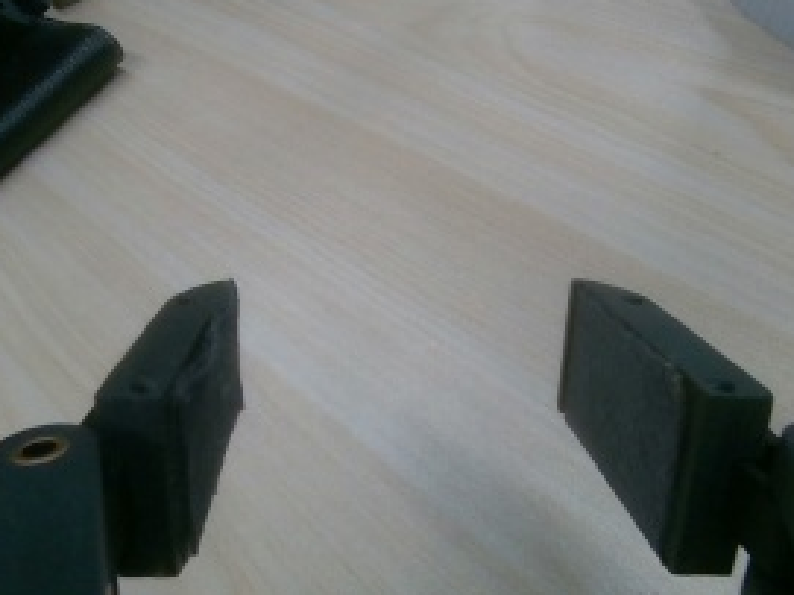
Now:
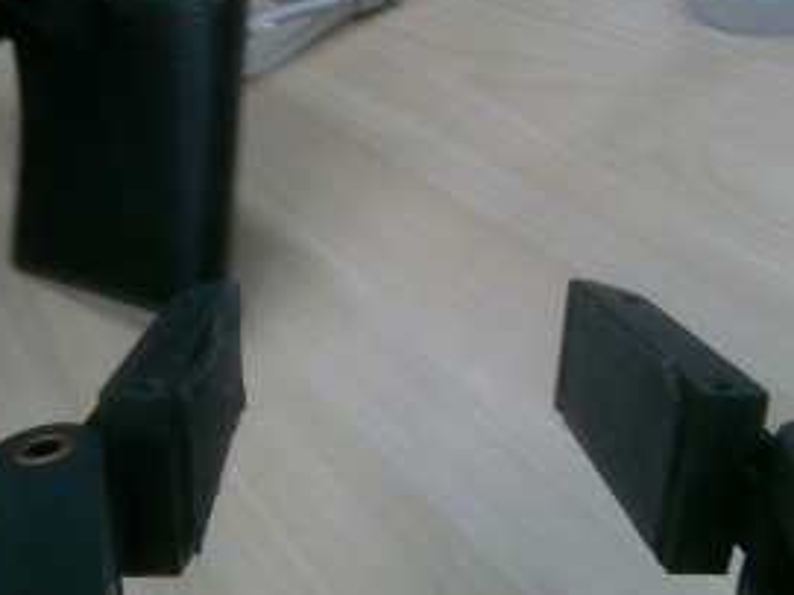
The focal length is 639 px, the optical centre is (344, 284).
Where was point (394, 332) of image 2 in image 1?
[220, 212]
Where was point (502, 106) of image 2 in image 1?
[329, 9]
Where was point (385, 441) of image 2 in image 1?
hidden
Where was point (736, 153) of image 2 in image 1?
[534, 36]
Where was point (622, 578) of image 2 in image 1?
[420, 391]
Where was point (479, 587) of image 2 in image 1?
[292, 417]
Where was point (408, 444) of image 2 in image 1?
hidden
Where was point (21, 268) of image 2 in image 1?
out of view
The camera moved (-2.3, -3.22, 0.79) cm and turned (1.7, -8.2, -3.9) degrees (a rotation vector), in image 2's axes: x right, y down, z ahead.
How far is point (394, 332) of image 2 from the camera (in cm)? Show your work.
Same point in image 1: (220, 212)
Lens distortion: small
Without the rotation = (220, 212) rotated by (-1.7, 8.2, 3.9) degrees = (318, 227)
Parallax in y = 227 - 332 = -105 px
Pixels from centre = 227 - 284 = -57 px
Depth = (focal length · move down - pixels from centre · move ahead) / parallax = (639 · (-3.22) - (-57) · 0.79) / (-105) = (-2057.58 - (-45.03)) / (-105) = -2012.55 / (-105) = 19.2 cm
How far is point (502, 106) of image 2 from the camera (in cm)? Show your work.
Same point in image 1: (329, 9)
Lens distortion: small
Without the rotation = (329, 9) rotated by (-1.7, 8.2, 3.9) degrees = (439, 32)
Parallax in y = 32 - 106 = -74 px
Pixels from centre = 32 - 284 = -252 px
Depth = (focal length · move down - pixels from centre · move ahead) / parallax = (639 · (-3.22) - (-252) · 0.79) / (-74) = (-2057.58 - (-199.08)) / (-74) = -1858.5 / (-74) = 25.1 cm
